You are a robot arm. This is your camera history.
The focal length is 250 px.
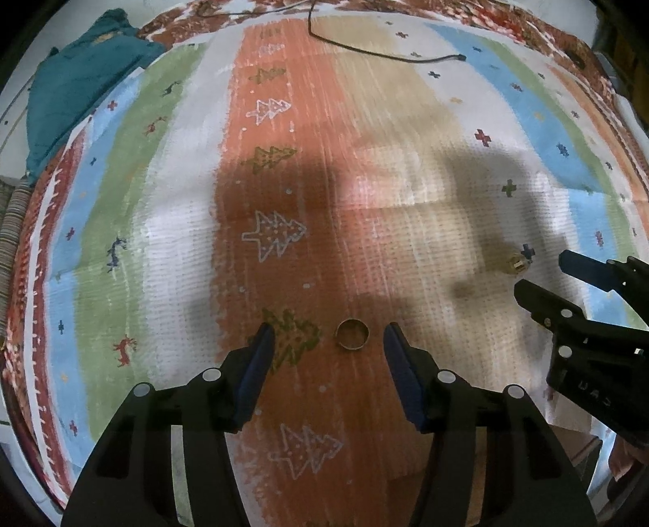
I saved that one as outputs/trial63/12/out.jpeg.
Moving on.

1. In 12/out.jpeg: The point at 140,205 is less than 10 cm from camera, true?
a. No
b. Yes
a
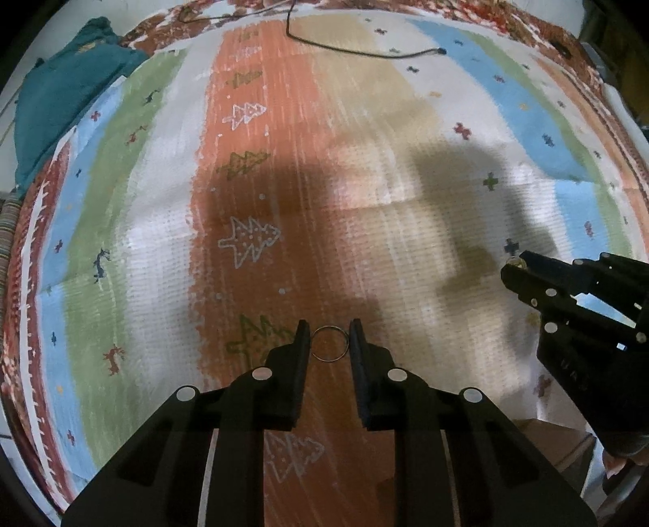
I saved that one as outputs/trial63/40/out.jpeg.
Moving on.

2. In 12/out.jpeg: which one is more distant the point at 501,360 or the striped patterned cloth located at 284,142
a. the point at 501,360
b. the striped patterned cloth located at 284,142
b
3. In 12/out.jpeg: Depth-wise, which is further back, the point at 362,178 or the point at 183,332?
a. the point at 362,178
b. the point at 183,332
a
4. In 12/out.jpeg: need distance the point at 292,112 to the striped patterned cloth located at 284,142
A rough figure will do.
4 cm
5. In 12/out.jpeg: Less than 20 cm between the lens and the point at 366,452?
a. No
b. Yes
b
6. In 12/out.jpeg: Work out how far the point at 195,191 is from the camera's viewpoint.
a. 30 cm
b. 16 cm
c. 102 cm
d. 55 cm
b
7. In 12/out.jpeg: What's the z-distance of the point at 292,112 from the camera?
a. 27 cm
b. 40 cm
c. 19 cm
c
